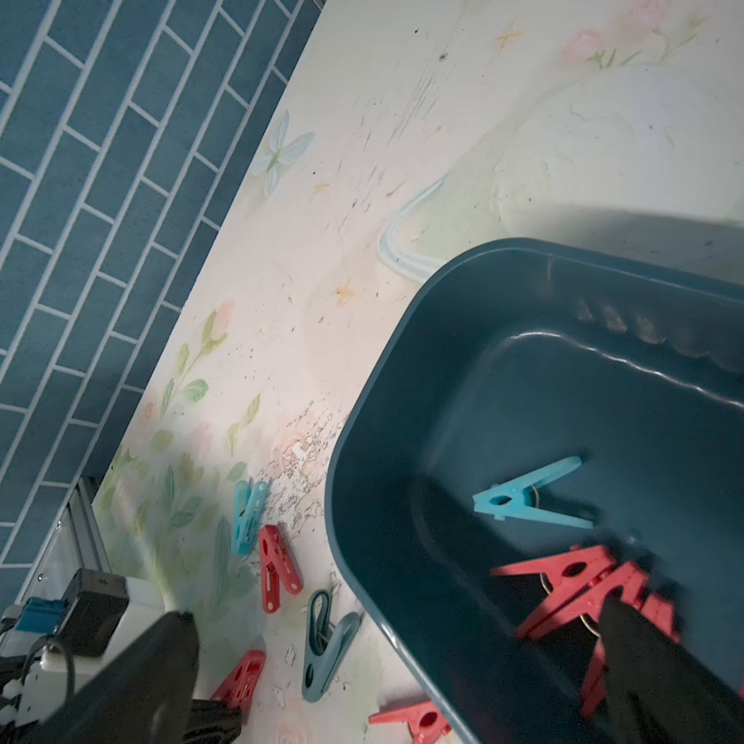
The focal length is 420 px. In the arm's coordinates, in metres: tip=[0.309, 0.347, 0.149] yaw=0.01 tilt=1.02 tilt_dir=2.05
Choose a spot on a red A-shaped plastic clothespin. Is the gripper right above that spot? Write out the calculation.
Red A-shaped plastic clothespin: pixel (237, 688)
Where the gripper would land: (552, 602)
Offset right in the image ≈ -0.224 m
Offset up in the image ≈ -0.059 m
Image right, in the arm's axes = (cos(yaw), sin(yaw)) = (cos(0.01), sin(0.01)) = (1.000, 0.010)
Image up, in the arm's axes = (-sin(yaw), cos(yaw)) = (-0.010, 1.000)
Move = offset right · image right + offset up · image up = -0.224 · (1.000, 0.010) + (-0.059) · (-0.010, 1.000) = (-0.223, -0.061) m
New position = tip + move = (0.309, 0.347) + (-0.223, -0.061) = (0.086, 0.286) m
Length of the move = √((-0.223)² + (-0.061)²) = 0.231 m
Lined up (within 0.02 m)? 0.231 ≥ 0.02, so no
